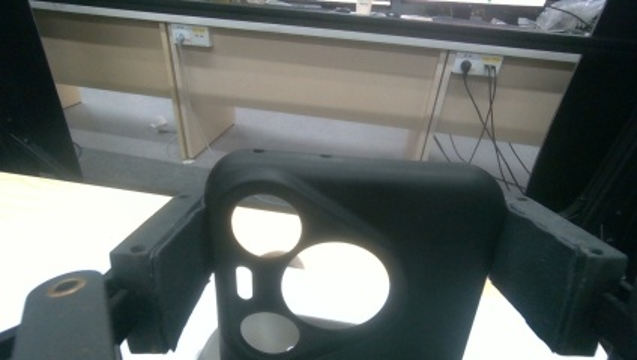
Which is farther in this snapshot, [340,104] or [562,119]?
[340,104]

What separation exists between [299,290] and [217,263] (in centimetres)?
18.5

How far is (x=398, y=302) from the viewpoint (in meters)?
0.088

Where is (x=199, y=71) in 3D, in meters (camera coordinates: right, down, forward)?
(-0.541, -0.506, 1.479)

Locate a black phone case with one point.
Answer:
(353, 248)

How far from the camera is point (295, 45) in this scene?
4.497ft

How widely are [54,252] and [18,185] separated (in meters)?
0.178

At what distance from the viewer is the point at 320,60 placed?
1391 mm

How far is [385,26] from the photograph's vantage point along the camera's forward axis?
856 millimetres

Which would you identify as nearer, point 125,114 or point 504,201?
point 504,201

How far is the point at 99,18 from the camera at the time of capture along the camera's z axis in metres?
1.407

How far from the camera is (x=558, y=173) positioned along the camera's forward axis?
1050 mm

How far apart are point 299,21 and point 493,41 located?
0.509m

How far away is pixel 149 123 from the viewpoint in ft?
6.527

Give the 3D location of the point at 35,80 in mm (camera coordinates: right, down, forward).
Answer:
(-942, -340, 1079)

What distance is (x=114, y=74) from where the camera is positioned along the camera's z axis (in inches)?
60.73

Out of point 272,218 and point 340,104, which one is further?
point 340,104

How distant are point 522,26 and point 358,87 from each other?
29.53 inches
